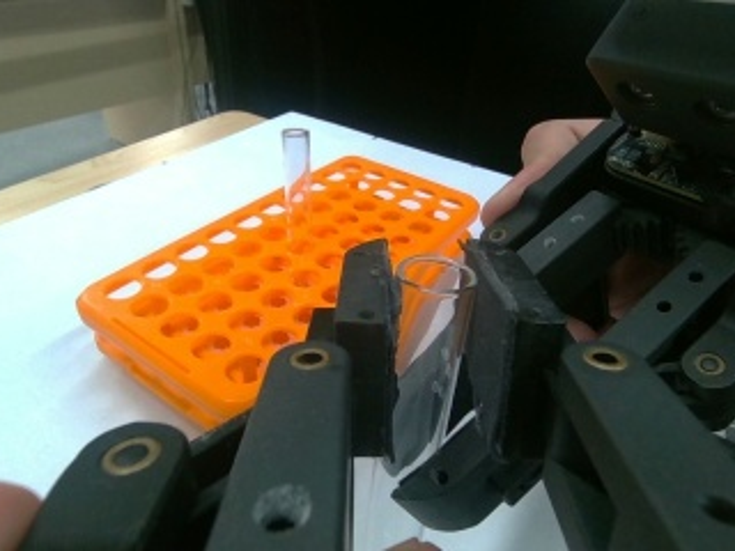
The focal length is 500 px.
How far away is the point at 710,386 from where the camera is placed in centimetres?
9.2

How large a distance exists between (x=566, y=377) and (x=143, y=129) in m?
2.208

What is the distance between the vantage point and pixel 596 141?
5.46 inches

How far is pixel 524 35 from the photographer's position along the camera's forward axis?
98.6 cm

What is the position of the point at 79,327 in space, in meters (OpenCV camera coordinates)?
(-0.175, 0.031, 0.305)

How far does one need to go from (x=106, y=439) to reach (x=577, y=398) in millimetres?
61

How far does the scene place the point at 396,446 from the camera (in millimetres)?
95

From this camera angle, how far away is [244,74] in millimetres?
1409

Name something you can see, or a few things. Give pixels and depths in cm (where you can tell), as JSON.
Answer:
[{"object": "orange rack", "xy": [235, 299], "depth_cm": 26.0}, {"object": "clear test tube", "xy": [430, 345]}]

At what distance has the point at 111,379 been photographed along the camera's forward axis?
10.78 inches

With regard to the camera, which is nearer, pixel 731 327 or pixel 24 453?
pixel 731 327

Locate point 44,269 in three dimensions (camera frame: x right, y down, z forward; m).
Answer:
(-0.224, -0.004, 0.347)

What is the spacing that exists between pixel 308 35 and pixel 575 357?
4.746 ft

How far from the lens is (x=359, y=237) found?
0.314 m

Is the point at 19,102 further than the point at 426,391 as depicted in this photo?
Yes

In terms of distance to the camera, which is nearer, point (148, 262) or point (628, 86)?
point (628, 86)

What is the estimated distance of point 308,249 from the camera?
30.6cm

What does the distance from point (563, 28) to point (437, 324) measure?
1037mm
